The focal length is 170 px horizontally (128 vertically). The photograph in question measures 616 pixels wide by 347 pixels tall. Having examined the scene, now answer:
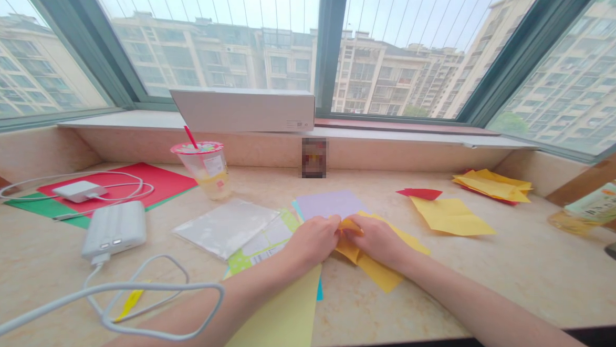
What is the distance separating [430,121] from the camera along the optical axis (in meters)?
0.73

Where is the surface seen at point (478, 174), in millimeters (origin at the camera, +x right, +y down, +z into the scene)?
(639, 6, 571)

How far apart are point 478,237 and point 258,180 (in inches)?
23.38

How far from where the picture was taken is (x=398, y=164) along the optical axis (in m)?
0.62

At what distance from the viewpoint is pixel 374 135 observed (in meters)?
0.57

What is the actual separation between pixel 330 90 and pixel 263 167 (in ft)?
1.60

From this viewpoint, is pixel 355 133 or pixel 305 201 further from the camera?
pixel 355 133

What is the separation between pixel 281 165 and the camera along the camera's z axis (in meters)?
0.63

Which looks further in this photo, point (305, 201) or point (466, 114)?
point (466, 114)

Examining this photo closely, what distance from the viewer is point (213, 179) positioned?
39.7 centimetres

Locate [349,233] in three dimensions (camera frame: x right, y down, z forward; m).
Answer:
(0.085, 0.159, 0.326)

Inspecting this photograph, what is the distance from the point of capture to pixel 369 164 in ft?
2.04

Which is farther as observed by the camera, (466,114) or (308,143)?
(466,114)

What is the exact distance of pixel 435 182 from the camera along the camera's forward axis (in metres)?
0.56

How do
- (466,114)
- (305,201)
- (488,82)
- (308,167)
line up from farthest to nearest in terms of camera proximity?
(466,114) > (488,82) > (308,167) > (305,201)

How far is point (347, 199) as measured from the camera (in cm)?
45.5

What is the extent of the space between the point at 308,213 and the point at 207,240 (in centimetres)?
20.8

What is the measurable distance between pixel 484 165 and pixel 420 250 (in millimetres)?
638

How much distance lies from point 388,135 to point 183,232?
0.67 metres

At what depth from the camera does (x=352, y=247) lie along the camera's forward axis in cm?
30.5

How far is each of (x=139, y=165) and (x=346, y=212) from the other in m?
0.72

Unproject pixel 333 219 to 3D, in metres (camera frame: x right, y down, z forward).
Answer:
(0.047, 0.108, 0.293)

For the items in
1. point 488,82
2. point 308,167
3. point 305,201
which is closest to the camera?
point 305,201
